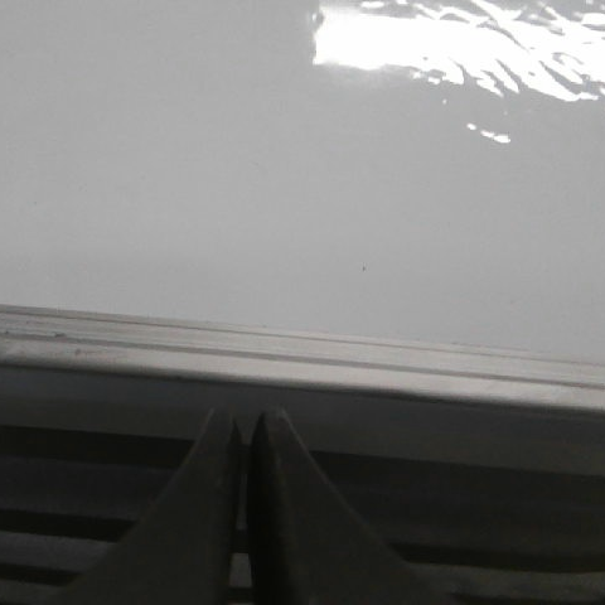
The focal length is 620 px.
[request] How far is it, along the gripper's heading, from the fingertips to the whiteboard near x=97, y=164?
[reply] 4.7 in
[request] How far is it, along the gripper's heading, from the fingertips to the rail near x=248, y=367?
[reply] 2.9 in
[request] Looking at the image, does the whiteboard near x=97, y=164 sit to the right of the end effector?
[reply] no
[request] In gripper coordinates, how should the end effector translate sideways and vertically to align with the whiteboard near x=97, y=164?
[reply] left 2.0 in, up 1.3 in
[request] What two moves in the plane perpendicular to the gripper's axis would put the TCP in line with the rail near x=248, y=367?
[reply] right 0.1 in, down 0.9 in
